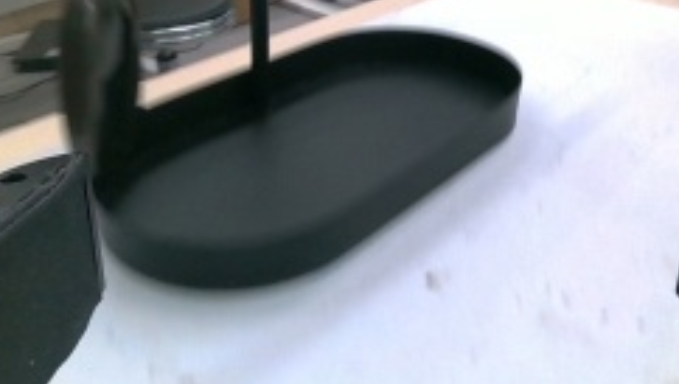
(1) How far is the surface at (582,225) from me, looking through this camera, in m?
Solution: 0.323 meters
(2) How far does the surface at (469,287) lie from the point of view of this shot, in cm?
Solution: 28.6 centimeters
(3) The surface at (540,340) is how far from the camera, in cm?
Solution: 26.0 centimeters
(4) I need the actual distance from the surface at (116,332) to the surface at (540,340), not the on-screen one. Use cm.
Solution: 17.9 centimeters
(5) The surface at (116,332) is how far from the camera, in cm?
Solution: 26.2 centimeters
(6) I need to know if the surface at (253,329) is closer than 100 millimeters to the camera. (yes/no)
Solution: No
